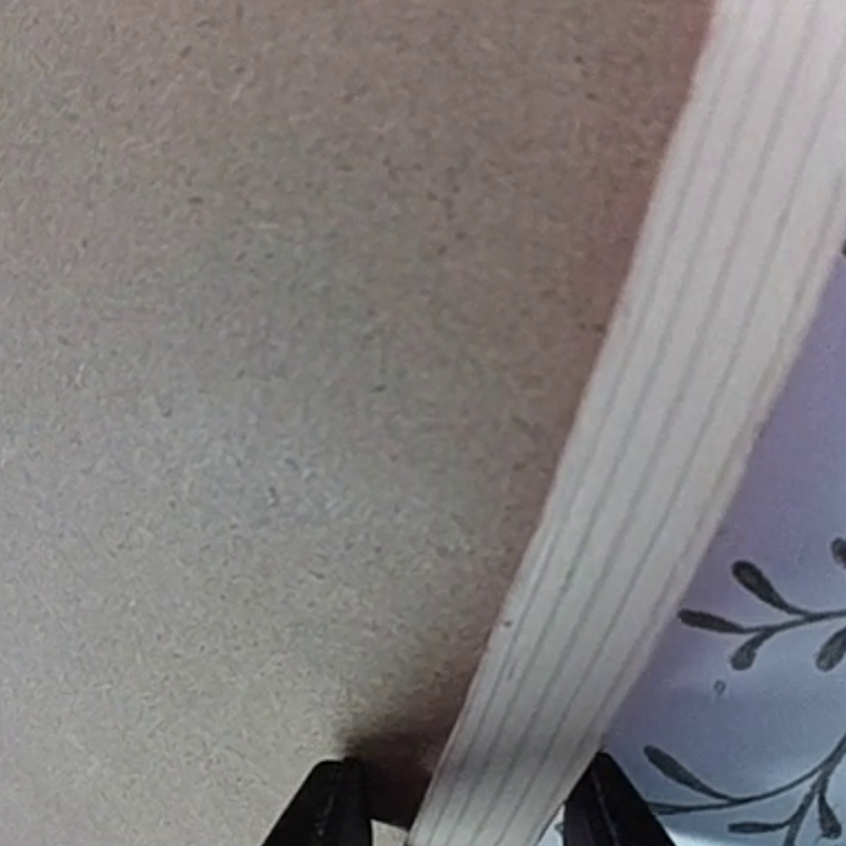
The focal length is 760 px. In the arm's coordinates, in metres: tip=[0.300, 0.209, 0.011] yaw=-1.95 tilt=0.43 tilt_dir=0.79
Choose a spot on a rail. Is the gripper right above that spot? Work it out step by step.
Rail: pixel (740, 297)
Where the gripper would land: (463, 789)
Error right in the picture ≈ 0.028 m
Error up in the picture ≈ 0.067 m
Picture right, in the arm's axes = (cos(yaw), sin(yaw)) = (cos(-1.95), sin(-1.95)) = (-0.370, -0.929)
Picture up, in the arm's axes = (-sin(yaw), cos(yaw)) = (0.929, -0.370)
Move = error right × picture right + error up × picture up = 0.028 × (-0.370, -0.929) + 0.067 × (0.929, -0.370) = (0.052, -0.051) m
Goal = tip + move = (0.300, 0.209) + (0.052, -0.051) = (0.352, 0.158) m
Distance to move = √(0.052² + (-0.051)²) = 0.073 m
Lined up (within 0.02 m)? 0.073 ≥ 0.02, so no
